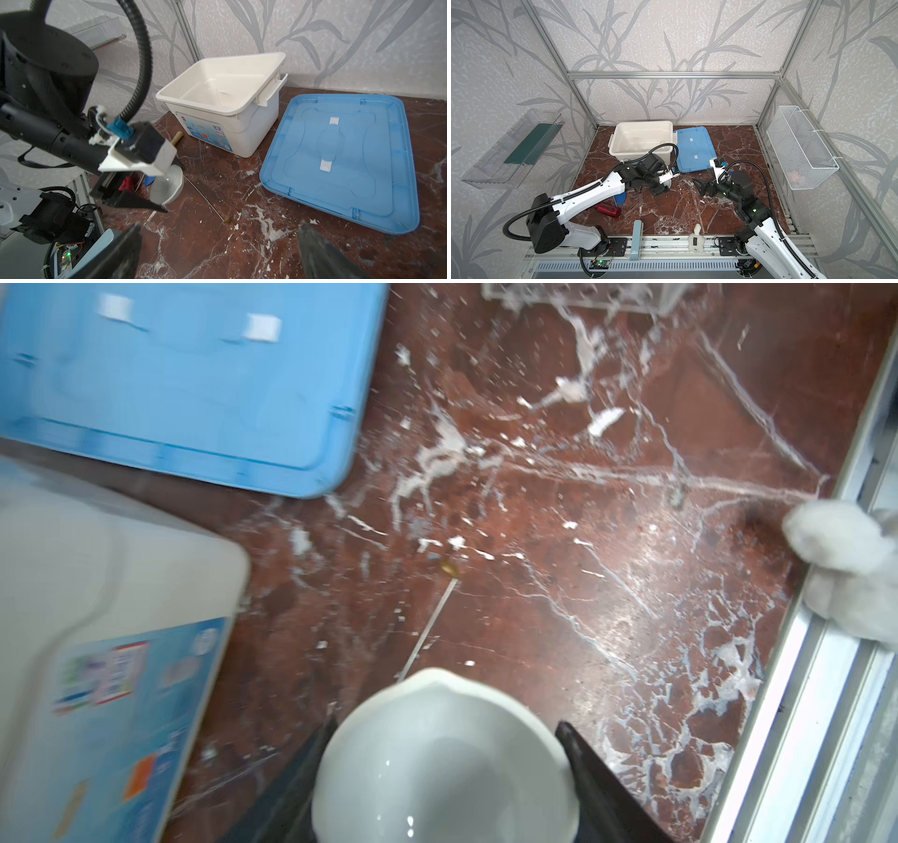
Q: Compute the depth of point 458,319 in camera coordinates. [centimeters]
A: 24.2 cm
Q: What's the camera's distance to point 338,604 in centimeters?
A: 24.3 cm
Q: Check if point 689,773 is closer to camera than point 290,767. True or false?
A: false
